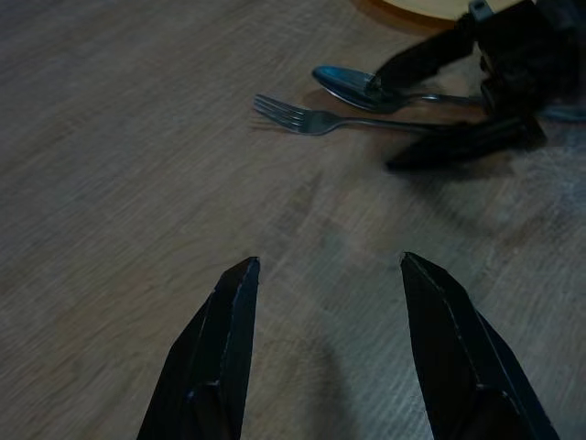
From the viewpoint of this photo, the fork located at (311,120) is 258 mm away.
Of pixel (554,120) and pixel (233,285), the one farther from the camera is pixel (554,120).
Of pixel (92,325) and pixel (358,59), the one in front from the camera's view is pixel (92,325).
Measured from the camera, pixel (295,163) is 237 mm away.
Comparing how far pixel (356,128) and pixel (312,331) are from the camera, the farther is pixel (356,128).
